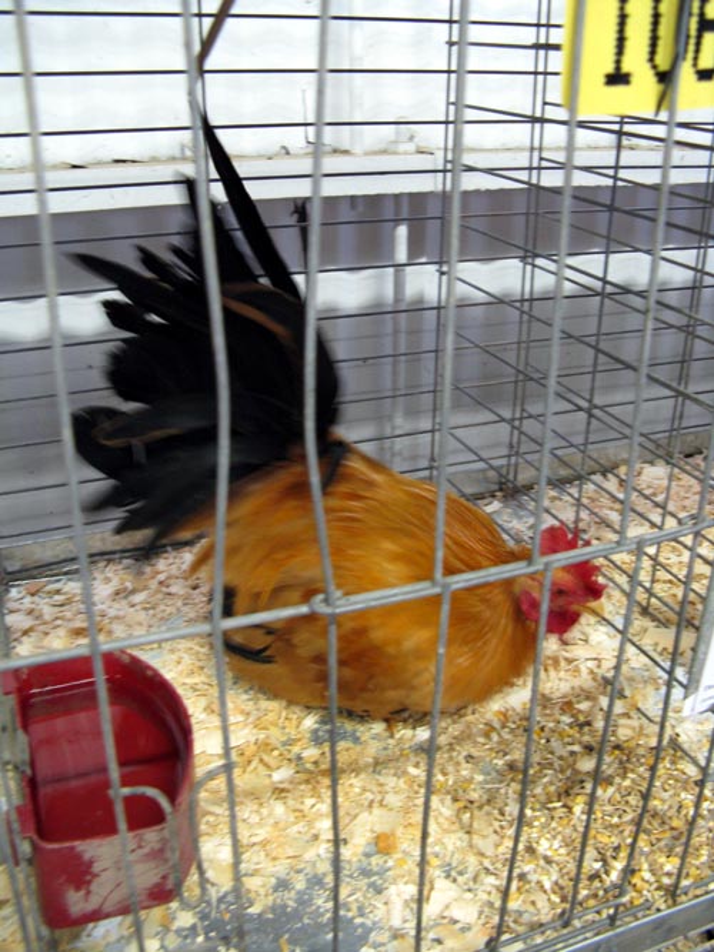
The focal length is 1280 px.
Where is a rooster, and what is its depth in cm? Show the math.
Location: (280, 488)
Opposite edges: (92, 257), (481, 698)
Size in the image = sqrt((481 - 92)**2 + (698 - 257)**2) = 588 px
True size ~ 31.0 cm
Depth = focal length * true size / size in the image = 1280 * 31.0 / 588 = 67.5 cm
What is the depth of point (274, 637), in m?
0.682
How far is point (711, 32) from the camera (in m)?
0.450
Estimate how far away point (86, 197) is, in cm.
72.2
